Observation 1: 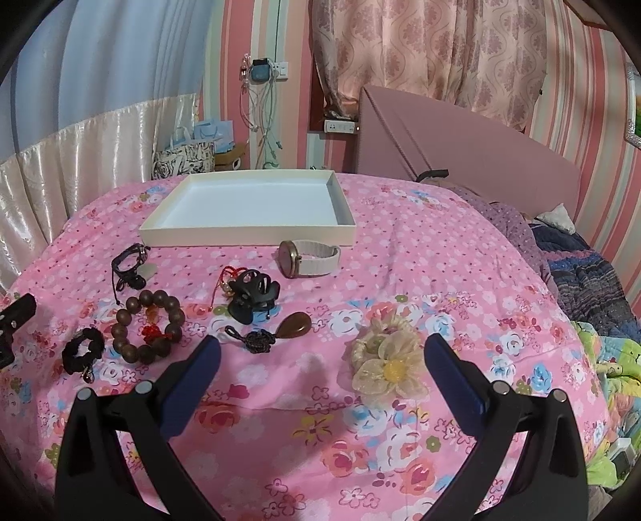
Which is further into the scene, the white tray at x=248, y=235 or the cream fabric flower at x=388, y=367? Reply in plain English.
Of the white tray at x=248, y=235 and the cream fabric flower at x=388, y=367, the more remote from the camera is the white tray.
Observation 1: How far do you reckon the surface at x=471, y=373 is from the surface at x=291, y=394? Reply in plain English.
A straight line from the surface at x=471, y=373 to the surface at x=291, y=394 would be 6.0 in long.
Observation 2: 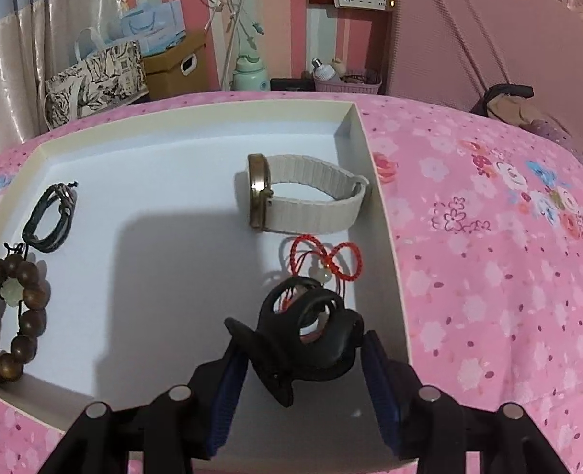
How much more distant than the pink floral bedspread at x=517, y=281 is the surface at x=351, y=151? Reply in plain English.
The distance from the camera to the surface at x=351, y=151 exceeds that to the pink floral bedspread at x=517, y=281 by 2.5 in.
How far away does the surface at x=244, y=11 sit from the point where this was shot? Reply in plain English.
Seen from the camera, the surface at x=244, y=11 lies at a depth of 26.9 in.
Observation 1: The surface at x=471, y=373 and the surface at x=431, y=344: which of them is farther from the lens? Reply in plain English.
Seen from the camera, of the surface at x=471, y=373 and the surface at x=431, y=344 the further one is the surface at x=431, y=344.
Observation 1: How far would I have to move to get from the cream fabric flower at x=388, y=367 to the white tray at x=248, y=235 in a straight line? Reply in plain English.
In the real scene, the cream fabric flower at x=388, y=367 and the white tray at x=248, y=235 are separated by 9.7 in, point to point.
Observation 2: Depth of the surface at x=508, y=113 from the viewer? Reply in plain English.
The z-distance from the camera to the surface at x=508, y=113 is 24.8 in.
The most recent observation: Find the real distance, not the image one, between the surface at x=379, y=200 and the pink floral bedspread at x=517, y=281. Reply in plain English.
The estimated distance from the pink floral bedspread at x=517, y=281 to the surface at x=379, y=200 is 4.3 in.
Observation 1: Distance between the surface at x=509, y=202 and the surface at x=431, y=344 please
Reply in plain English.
The distance separating the surface at x=509, y=202 and the surface at x=431, y=344 is roughly 64.8 in.
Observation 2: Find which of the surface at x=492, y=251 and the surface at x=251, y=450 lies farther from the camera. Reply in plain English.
Between the surface at x=492, y=251 and the surface at x=251, y=450, the object deeper in the scene is the surface at x=492, y=251.
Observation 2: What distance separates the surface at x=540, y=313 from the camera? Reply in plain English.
The surface at x=540, y=313 appears at a camera distance of 5.3 in.
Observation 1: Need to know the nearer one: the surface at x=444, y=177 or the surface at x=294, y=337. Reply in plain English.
Out of the surface at x=444, y=177 and the surface at x=294, y=337, closest to the camera is the surface at x=294, y=337.
